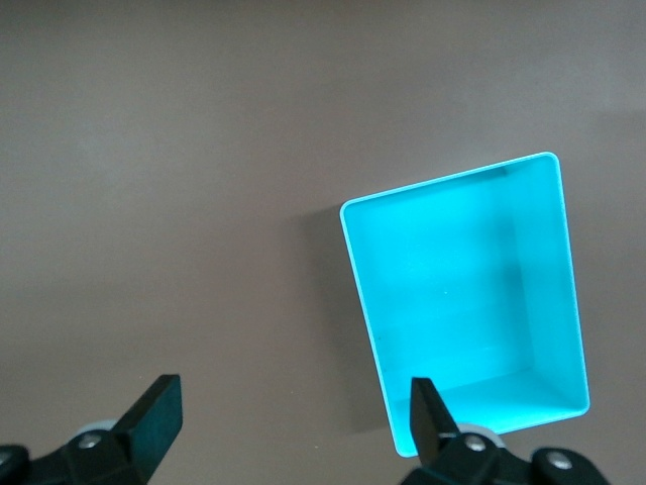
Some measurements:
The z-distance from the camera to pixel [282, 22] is 47cm.
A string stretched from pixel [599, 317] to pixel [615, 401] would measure 14cm.
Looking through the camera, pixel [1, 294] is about 52cm away.
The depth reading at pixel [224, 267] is 52cm.
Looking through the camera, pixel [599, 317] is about 55cm away.
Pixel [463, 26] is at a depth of 48cm.
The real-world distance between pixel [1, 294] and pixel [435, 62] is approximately 65cm.
